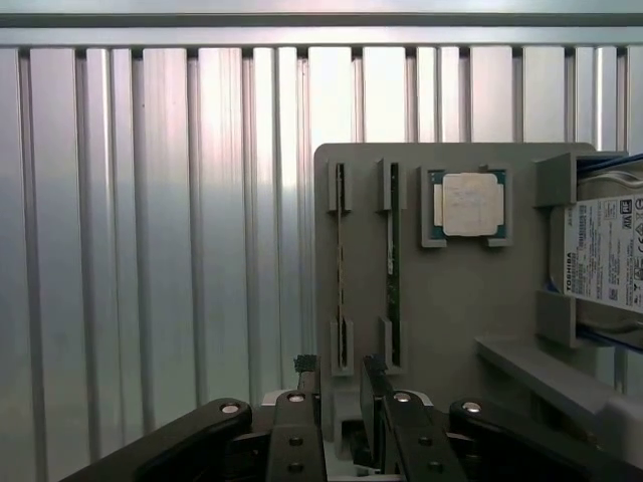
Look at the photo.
Along the camera's viewing axis, the ram at pixel (341, 272) is 28 centimeters out.
The spot at (528, 429) is at a depth of 9 centimeters.
The distance separating the spot at (602, 57) and the spot at (528, 429) is roughly 32 centimeters.
The tray at pixel (452, 302) is at a depth of 28 centimeters.
